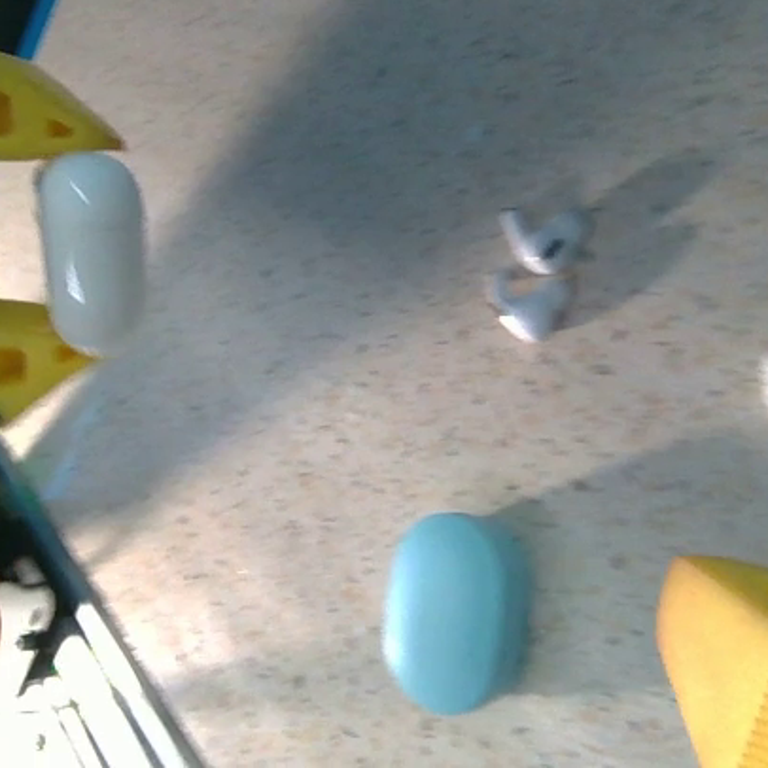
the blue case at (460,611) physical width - 4.5 centimetres
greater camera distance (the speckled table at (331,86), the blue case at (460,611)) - The speckled table
